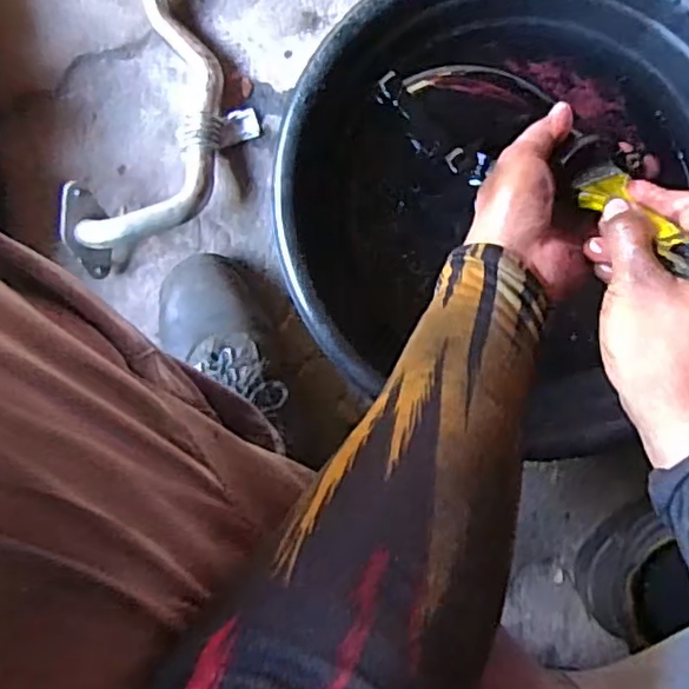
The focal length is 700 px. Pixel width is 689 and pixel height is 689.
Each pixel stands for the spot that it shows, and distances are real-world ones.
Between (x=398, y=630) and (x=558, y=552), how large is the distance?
0.425 meters

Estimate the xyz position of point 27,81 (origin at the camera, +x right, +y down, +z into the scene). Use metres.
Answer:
(-0.304, -0.257, 0.662)

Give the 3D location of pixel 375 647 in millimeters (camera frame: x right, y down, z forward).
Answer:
(12, 100, 257)

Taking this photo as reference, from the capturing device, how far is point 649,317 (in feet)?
1.080

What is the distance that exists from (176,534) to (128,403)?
50 mm

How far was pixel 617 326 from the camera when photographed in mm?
339

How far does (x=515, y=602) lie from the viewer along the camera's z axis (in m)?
0.644

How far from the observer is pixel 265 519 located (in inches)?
12.59

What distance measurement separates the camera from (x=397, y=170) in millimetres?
604

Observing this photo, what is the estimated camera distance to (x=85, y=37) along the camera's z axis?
2.158ft

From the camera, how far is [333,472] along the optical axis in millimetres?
304

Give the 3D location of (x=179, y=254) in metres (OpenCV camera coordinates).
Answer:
(-0.154, -0.090, 0.666)

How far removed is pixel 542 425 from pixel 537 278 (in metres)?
0.155

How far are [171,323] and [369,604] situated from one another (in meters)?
0.403

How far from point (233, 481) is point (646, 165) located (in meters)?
0.329

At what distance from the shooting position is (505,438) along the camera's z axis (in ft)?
1.085

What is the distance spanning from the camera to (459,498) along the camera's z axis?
29.8 cm

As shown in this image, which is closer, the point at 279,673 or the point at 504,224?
the point at 279,673

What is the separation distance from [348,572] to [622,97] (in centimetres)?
52.9
